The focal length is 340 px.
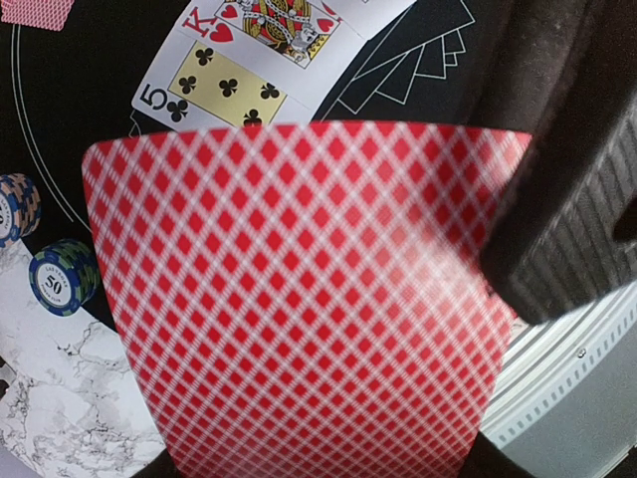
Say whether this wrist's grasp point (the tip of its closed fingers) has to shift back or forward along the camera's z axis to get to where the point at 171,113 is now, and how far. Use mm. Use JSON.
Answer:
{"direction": "forward", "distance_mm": 56}

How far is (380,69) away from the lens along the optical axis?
0.502 ft

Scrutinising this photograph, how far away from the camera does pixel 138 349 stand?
0.046 meters

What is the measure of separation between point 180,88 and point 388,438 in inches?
6.65

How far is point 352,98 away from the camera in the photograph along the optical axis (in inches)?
6.16

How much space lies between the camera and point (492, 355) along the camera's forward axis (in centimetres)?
5.1

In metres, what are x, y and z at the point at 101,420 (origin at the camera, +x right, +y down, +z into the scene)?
(-0.184, 0.144, 0.209)

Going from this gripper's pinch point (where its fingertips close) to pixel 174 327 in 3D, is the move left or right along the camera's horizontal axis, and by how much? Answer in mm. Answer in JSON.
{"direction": "left", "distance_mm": 23}

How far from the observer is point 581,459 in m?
0.317

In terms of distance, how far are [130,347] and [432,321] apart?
4.7 centimetres

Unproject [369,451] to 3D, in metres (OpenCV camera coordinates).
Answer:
(0.009, 0.040, 0.056)

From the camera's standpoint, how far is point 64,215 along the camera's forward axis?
0.515 feet

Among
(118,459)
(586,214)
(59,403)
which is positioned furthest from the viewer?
(118,459)

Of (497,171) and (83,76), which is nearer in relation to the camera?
(497,171)

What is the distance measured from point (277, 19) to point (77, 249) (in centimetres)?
16.4

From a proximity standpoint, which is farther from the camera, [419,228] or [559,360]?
[559,360]

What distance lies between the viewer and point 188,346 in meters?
0.046

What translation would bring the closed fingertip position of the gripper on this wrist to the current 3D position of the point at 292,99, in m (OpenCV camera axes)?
(-0.017, -0.125, 0.061)

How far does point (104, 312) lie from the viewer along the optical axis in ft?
0.583

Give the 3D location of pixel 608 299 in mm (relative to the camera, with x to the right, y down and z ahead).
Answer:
(255, 48, 225)

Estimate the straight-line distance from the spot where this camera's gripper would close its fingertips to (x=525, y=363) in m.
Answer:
0.220

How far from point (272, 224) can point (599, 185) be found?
3.7 cm

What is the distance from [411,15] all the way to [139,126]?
15.4 centimetres

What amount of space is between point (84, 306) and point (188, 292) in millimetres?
191

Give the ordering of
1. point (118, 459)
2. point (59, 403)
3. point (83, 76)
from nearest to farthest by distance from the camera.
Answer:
point (83, 76) < point (59, 403) < point (118, 459)

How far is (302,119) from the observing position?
0.516 ft

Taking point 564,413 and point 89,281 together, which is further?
point 564,413
